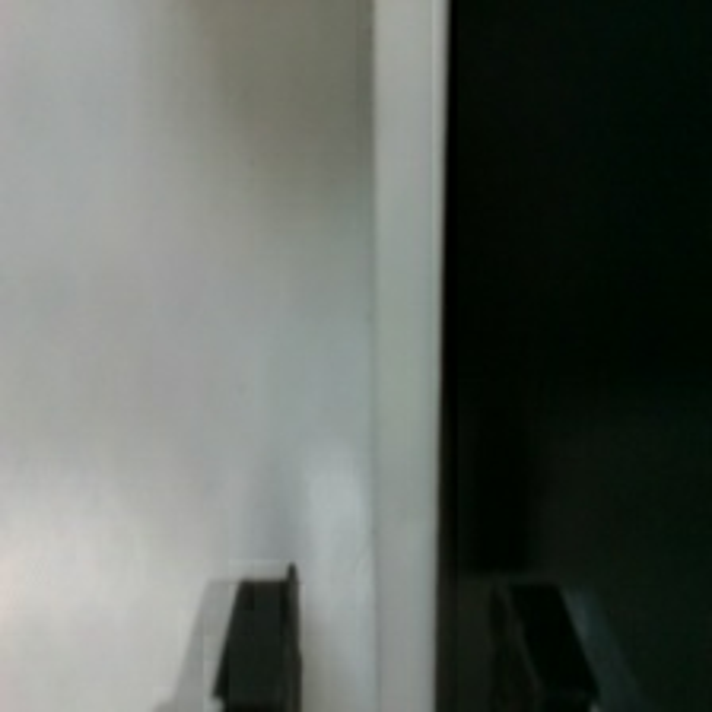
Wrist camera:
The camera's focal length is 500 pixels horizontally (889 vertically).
Give the depth of point (131,545) relative to the camera. (Unit: millimetres) A rough figure will do.
=> In camera coordinates, point (131,545) has a depth of 89 mm.
how far away is point (179,287) from the camera in this shot
(Unit: millimetres) A rough figure will do.
=> Point (179,287) sits 78 mm from the camera.
If I drew a straight line from point (179,287) to point (131,545), how long would it be in millimetres? A rough figure will do.
=> Point (179,287) and point (131,545) sit about 30 mm from each other.
